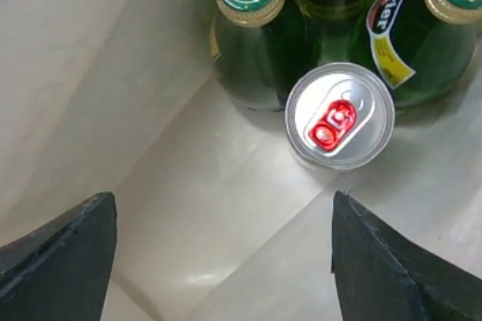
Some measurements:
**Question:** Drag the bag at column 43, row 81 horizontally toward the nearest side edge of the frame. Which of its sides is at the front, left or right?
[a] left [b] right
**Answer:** [a]

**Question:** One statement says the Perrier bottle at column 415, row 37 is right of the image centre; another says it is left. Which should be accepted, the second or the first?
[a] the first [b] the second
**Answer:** [a]

